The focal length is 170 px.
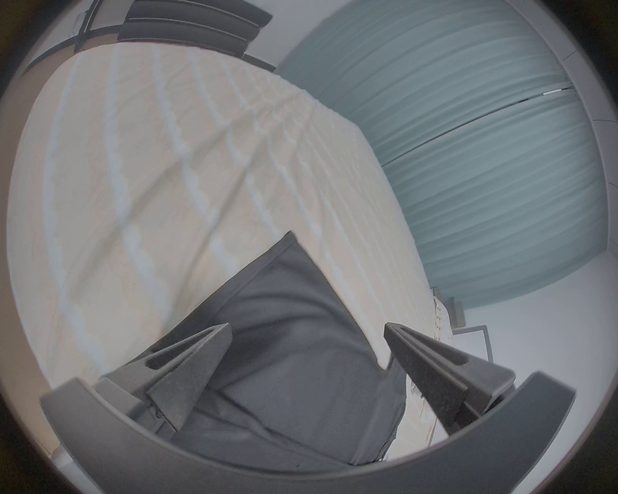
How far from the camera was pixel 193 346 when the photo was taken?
2.49 inches

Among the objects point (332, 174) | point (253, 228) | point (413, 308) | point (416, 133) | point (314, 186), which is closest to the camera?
point (253, 228)

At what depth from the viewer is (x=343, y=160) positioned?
0.499 m

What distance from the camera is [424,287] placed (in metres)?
0.930

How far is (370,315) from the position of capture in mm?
336

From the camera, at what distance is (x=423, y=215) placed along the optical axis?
126.8 cm

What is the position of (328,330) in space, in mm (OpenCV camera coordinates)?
(29, 121, 226)

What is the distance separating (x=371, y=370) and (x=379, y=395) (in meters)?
0.084

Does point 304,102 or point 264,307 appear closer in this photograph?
point 264,307

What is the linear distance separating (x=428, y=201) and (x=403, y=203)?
22.1 cm

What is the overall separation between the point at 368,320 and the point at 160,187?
0.399 m

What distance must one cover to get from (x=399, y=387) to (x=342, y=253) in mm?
430

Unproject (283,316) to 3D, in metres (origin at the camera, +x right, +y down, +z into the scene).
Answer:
(-0.029, 0.080, 0.184)

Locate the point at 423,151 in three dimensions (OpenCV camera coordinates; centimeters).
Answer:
(91.6, -76.4, 104.7)

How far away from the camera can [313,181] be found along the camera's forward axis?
1.056ft

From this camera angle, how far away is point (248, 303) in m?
0.160

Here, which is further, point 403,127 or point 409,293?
point 403,127

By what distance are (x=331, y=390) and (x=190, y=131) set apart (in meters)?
0.407

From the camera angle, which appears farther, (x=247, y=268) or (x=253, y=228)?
(x=253, y=228)

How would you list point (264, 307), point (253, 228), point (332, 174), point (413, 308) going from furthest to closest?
1. point (413, 308)
2. point (332, 174)
3. point (253, 228)
4. point (264, 307)

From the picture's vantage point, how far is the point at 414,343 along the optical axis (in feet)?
0.213

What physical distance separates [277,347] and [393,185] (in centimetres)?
152.2

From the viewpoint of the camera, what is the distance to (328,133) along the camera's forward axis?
0.495 metres
